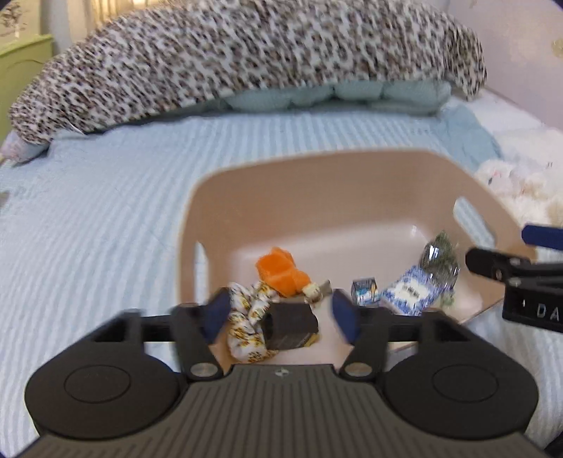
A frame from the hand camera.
<question>which is deeper the blue-white packet at <409, 292> or the beige plastic bin at <316, 183></question>
<answer>the beige plastic bin</answer>
<question>What distance is there between the blue-white packet at <409, 292> and the yellow patterned cloth at <247, 324> in millimetres? Roughly is fine.</question>
<answer>around 163 millimeters</answer>
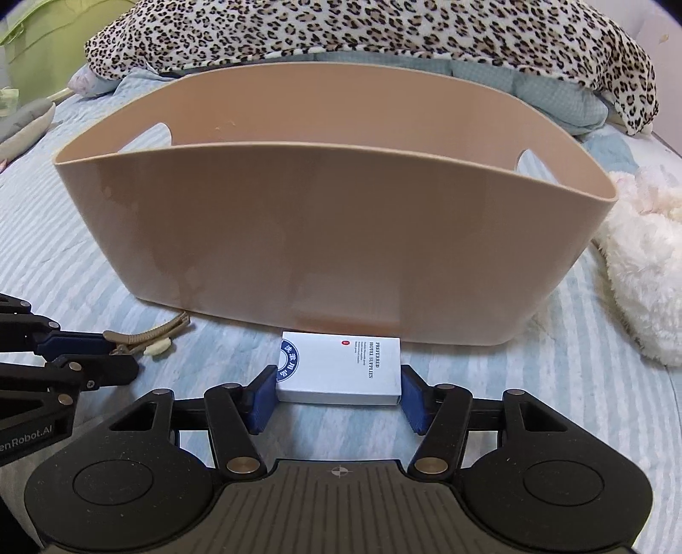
<question>which is deeper the white box at <341, 368> or the point at <437, 137></question>
<answer>the point at <437, 137></answer>
<question>What distance is there between the point at <250, 288> and the white box at <341, 368> in millimetres? Roughly is fine.</question>
<answer>around 56 millimeters</answer>
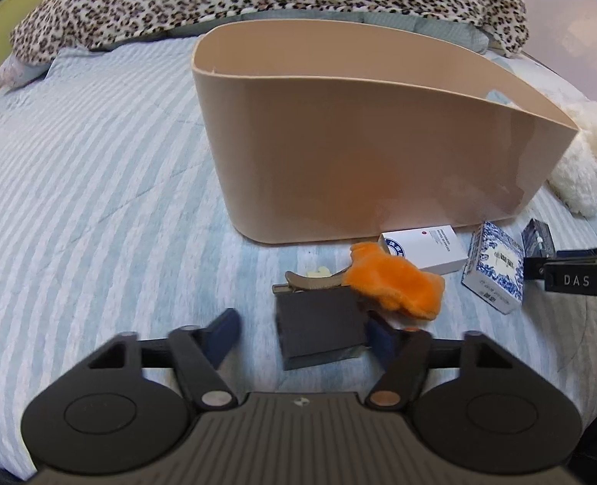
<question>which is deeper the dark grey box at <320, 327> or the leopard-print blanket at <261, 5></question>
<answer>the leopard-print blanket</answer>
<question>What distance is there between the blue-patterned white box at <493, 273> and the leopard-print blanket at <261, 5> in millimetres? Roughly is fine.</question>
<answer>around 679 millimeters</answer>
